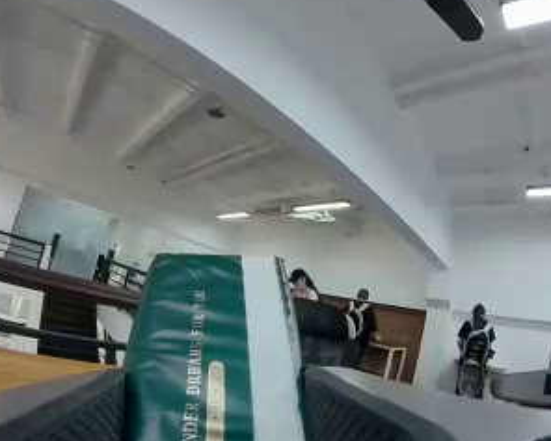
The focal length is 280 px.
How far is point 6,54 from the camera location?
2.75m

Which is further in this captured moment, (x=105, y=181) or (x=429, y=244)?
(x=105, y=181)

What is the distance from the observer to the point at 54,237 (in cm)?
483.5

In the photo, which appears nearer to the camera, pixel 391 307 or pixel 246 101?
pixel 246 101

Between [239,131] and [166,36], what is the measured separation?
341.3cm

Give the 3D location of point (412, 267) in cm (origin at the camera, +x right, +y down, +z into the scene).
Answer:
(247.9, 80.9, 495.0)

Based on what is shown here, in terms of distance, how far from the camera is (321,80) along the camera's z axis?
2000mm

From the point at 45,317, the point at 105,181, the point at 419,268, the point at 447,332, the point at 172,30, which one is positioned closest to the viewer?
the point at 172,30

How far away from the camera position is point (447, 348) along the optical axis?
407.5 cm

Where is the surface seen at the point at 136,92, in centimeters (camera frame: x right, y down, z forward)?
(-212.6, -209.9, 389.5)

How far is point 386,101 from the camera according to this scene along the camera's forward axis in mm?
2831

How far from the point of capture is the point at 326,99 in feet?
6.64

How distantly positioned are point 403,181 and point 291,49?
6.103 ft

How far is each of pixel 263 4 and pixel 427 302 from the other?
4.79 metres

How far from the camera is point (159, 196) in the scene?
6451 mm

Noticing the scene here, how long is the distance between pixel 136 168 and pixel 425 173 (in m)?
5.80

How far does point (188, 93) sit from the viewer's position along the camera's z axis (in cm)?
363.3

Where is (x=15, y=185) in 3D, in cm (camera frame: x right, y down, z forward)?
(-523.5, -81.0, 420.7)

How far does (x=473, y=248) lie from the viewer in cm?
430.3

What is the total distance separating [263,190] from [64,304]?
4767 mm

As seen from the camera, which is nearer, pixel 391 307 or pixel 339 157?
pixel 339 157

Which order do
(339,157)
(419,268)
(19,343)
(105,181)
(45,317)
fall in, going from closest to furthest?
(339,157) < (19,343) < (45,317) < (419,268) < (105,181)

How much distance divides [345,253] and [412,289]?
1.48 meters
